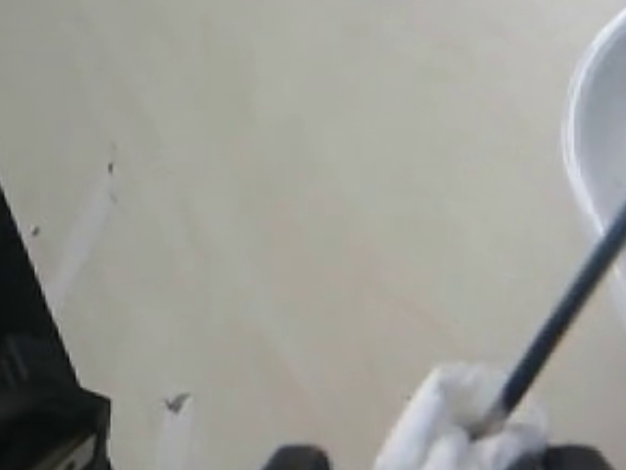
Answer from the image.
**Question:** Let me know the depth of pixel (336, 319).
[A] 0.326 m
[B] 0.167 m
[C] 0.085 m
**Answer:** [A]

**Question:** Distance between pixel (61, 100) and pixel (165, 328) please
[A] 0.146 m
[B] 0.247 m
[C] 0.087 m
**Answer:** [A]

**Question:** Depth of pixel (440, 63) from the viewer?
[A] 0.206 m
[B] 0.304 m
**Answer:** [B]

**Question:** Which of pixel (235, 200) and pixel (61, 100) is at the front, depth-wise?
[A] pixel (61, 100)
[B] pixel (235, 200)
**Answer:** [B]

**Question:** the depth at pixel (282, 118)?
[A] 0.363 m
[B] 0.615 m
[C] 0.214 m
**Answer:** [A]

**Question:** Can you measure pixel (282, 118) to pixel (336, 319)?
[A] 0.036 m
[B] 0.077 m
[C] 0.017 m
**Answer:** [B]

